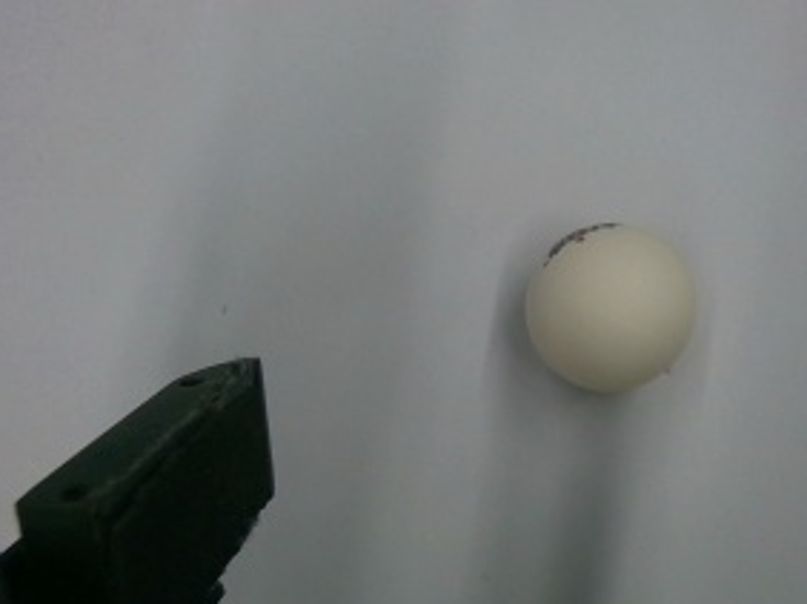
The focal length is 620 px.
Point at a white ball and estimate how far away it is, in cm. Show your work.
Position in the image: (610, 290)
Edge pixels: (566, 375), (657, 240)
Size in pixels = √((657 − 566)² + (375 − 240)²) = 163 px
Actual size ≈ 3.7 cm
Distance = focal length × actual size / size in pixels = 620 × 3.7 / 163 = 14.1 cm
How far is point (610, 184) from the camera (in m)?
0.174
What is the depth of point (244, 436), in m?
0.081
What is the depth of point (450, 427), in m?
0.169
